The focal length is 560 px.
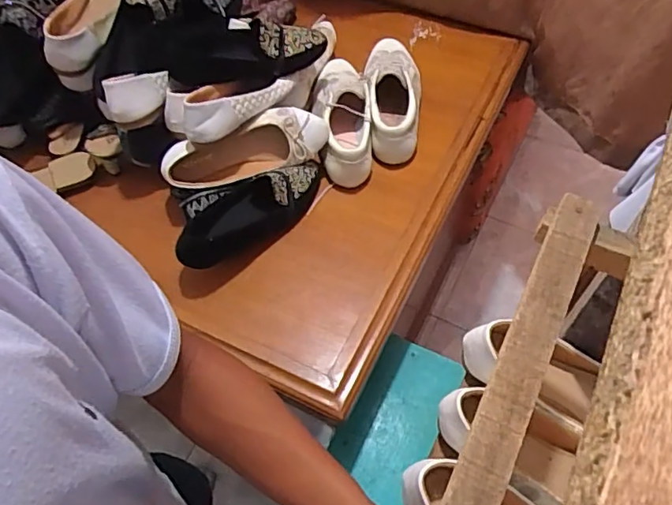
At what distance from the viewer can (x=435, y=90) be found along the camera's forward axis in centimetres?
96.6

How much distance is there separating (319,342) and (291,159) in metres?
0.277

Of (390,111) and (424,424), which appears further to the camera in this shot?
(390,111)

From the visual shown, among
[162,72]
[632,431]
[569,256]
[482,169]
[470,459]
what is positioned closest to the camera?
[632,431]

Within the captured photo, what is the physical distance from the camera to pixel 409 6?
1079mm

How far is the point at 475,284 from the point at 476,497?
1.347 meters

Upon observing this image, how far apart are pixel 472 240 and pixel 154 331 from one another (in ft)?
4.392

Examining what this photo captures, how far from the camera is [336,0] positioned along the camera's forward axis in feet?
3.657

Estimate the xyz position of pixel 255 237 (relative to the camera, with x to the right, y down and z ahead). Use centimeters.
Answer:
(-10.8, -2.0, 75.0)

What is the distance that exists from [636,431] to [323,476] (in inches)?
14.24

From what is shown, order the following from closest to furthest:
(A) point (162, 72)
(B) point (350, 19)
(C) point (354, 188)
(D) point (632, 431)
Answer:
(D) point (632, 431) → (A) point (162, 72) → (C) point (354, 188) → (B) point (350, 19)

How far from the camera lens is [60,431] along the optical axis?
294mm

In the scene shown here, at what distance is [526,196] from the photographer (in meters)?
1.812

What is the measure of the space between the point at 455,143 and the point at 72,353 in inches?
27.22

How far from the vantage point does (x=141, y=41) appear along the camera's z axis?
803mm

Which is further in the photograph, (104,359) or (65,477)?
(104,359)

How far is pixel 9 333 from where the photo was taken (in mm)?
279

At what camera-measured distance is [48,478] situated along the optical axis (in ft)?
0.923

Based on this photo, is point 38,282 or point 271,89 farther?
point 271,89

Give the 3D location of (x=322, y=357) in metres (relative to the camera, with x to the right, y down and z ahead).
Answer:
(-0.017, 0.130, 0.688)

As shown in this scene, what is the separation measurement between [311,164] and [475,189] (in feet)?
2.427

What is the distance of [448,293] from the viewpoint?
1633 millimetres

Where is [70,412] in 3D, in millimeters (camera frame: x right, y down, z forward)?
(-147, 88, 307)
